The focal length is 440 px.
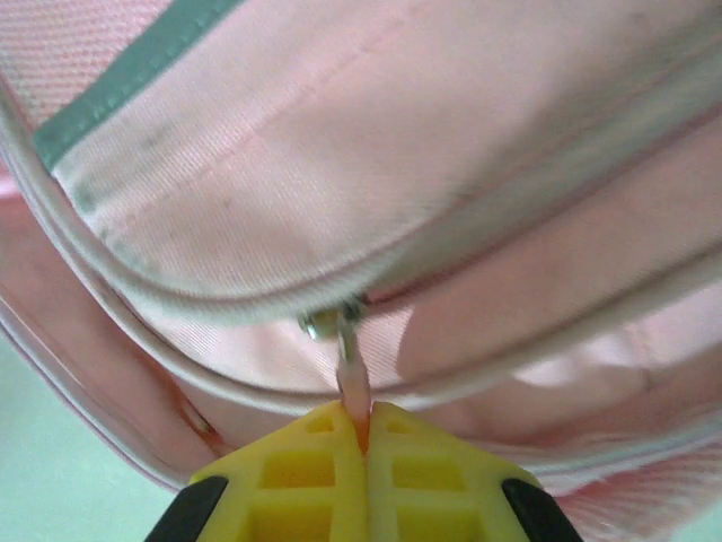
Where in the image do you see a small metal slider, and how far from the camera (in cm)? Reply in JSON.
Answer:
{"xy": [327, 324], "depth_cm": 10.3}

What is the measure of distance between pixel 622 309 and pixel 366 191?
6.8cm

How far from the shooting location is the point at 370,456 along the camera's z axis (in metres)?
0.070

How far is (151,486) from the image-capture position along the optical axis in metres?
0.174

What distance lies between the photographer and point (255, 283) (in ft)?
0.328

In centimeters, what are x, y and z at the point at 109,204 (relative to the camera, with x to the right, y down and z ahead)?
(-5.7, -1.5, 10.1)

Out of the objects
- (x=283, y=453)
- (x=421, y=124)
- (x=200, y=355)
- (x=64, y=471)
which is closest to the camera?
(x=283, y=453)

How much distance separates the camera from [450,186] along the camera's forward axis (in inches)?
3.67

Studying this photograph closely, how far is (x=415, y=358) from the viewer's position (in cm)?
11.5

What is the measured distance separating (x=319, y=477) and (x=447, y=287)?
5.4cm

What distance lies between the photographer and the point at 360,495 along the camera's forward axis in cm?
6.0

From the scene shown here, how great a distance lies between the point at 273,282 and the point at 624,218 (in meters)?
0.083

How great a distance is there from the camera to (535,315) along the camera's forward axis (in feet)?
0.360

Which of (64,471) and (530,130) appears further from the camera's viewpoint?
(64,471)

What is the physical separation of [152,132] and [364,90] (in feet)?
0.160

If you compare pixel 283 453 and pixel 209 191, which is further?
pixel 209 191

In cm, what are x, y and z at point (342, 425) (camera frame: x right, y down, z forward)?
(-0.3, 2.8, 8.2)

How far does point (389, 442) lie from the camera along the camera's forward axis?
75 millimetres
